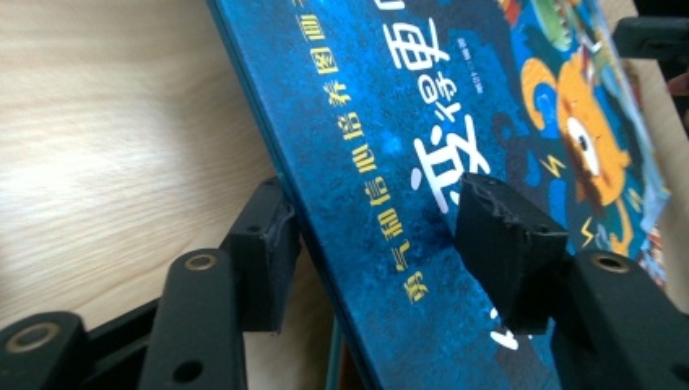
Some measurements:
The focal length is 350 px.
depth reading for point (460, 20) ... 15.7 centimetres.
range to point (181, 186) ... 12.3 centimetres.
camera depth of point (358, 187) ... 9.5 centimetres.
